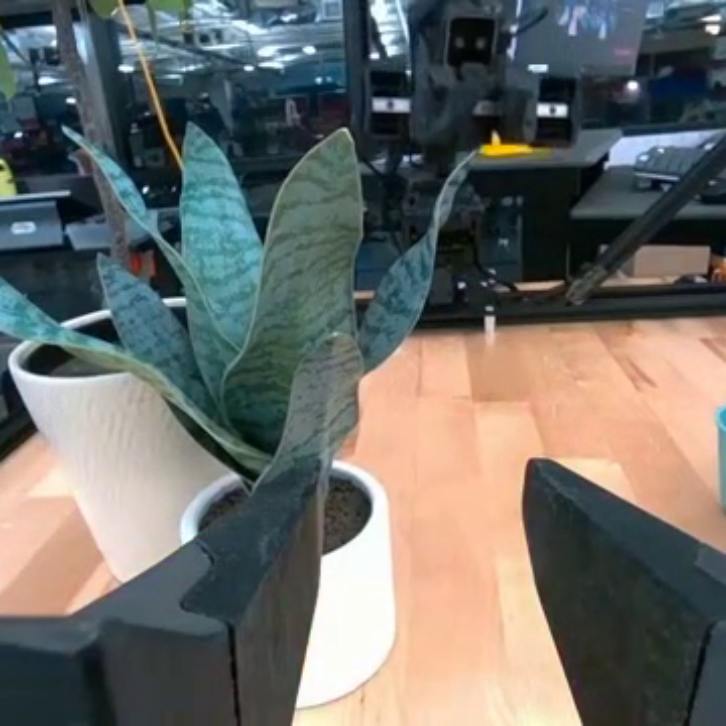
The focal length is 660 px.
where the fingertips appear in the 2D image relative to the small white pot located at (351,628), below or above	above
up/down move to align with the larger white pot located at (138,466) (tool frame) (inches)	down by 3.9
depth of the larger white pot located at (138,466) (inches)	12.6
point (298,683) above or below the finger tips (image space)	below
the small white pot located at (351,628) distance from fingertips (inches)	7.5
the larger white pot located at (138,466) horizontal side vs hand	left
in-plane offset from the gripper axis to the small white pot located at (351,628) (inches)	left by 0.6; down by 5.6
